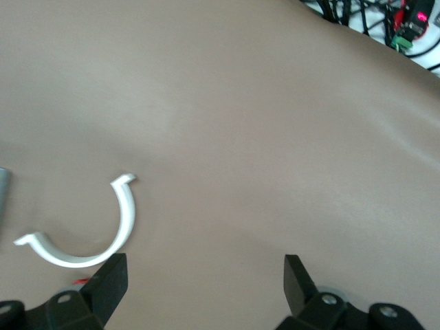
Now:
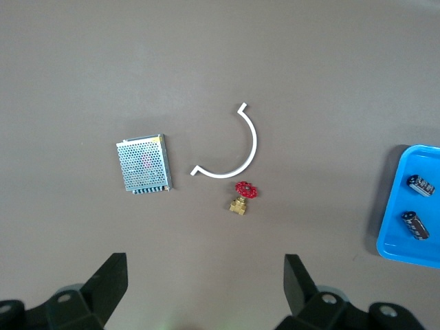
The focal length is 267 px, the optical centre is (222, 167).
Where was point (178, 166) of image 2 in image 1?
[13, 220]
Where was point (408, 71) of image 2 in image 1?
[357, 218]
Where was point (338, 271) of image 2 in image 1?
out of view
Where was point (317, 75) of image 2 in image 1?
[242, 176]
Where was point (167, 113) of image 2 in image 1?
[25, 145]
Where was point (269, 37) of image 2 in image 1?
[197, 103]
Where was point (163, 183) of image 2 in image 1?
out of view
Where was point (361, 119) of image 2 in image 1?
[278, 256]
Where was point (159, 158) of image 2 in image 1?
out of view
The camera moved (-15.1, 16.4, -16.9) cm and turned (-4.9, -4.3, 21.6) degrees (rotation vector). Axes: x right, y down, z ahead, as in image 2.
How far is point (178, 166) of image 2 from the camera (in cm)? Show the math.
Match in image 1: (13, 220)
Lens distortion: small
Corrected for the turn = (13, 220) rotated by (4.9, 4.3, -21.6) degrees = (75, 259)
Parallax in x = 75 - 178 = -103 px
Pixels from centre = 75 - 222 = -147 px
Depth = (focal length * move right - pixels from centre * move ahead) / parallax = (267 * (-15.1) - (-147) * (-16.9)) / (-103) = (-4031.7 - 2484.3) / (-103) = -6516 / (-103) = 63.3 cm
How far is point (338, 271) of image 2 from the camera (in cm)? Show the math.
Match in image 1: out of view, so can't triangulate
Depth ≈ 64.1 cm
